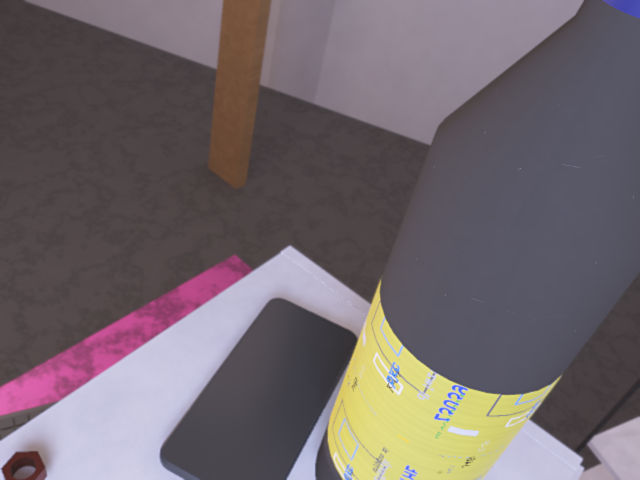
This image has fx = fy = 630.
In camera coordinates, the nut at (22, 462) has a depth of thirty-four centimetres.
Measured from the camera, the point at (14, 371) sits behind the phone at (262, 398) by one hundred thirty-six centimetres.
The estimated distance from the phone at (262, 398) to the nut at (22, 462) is fourteen centimetres.
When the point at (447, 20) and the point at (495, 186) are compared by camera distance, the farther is the point at (447, 20).
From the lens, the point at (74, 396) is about thirty-eight centimetres away.
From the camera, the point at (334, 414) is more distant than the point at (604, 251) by fourteen centimetres.
